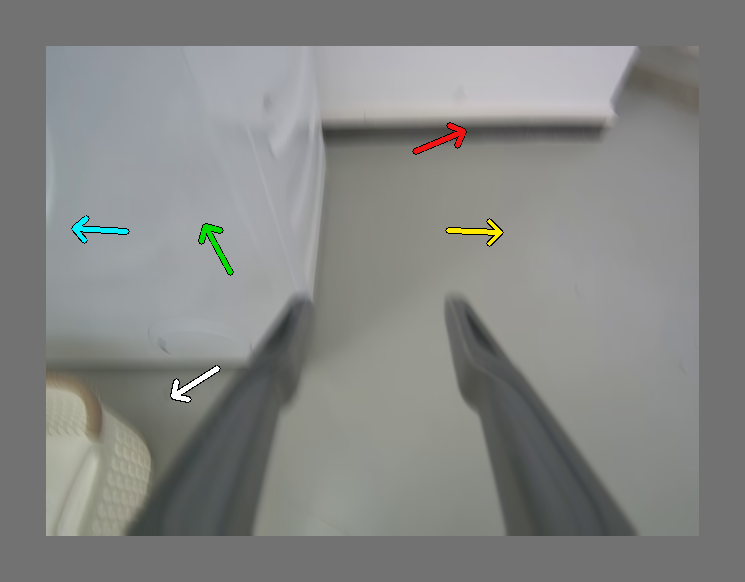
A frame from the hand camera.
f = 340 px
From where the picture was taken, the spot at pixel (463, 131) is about 80.9 cm away.
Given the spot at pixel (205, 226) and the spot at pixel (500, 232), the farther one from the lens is the spot at pixel (500, 232).
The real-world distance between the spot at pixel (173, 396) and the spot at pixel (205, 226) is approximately 31.5 cm.
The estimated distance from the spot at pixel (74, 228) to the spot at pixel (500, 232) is 61.1 cm.
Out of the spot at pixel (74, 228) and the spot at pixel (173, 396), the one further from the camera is the spot at pixel (173, 396).
